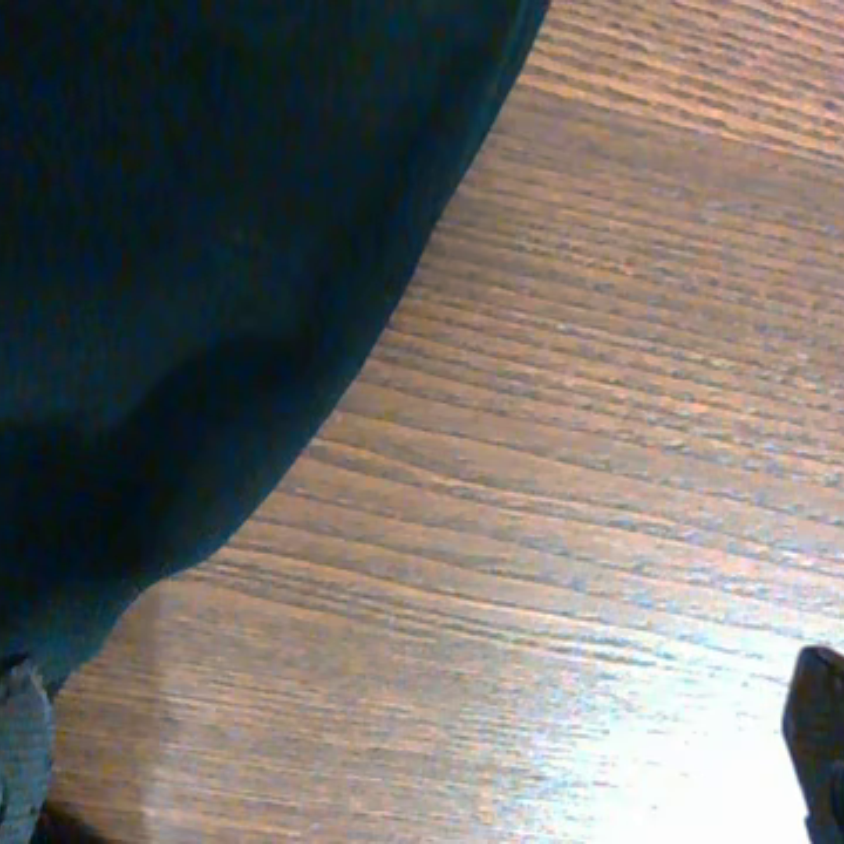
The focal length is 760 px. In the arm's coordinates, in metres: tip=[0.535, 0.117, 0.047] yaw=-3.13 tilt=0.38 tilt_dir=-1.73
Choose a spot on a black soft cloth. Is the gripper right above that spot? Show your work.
Black soft cloth: at (38, 366)
Where the gripper would land: (401, 577)
Gap right in the picture ≈ -0.062 m
Gap up in the picture ≈ 0.040 m
Picture right, in the arm's axes = (cos(yaw), sin(yaw)) = (cos(-3.13), sin(-3.13)) = (-1.000, -0.012)
Picture up, in the arm's axes = (-sin(yaw), cos(yaw)) = (0.012, -1.000)
Move = gap right × picture right + gap up × picture up = -0.062 × (-1.000, -0.012) + 0.040 × (0.012, -1.000) = (0.062, -0.039) m
New position = tip + move = (0.535, 0.117) + (0.062, -0.039) = (0.597, 0.078) m
Length of the move = √(0.062² + (-0.039)²) = 0.073 m
Lined up (within 0.02 m)? 0.073 ≥ 0.02, so no
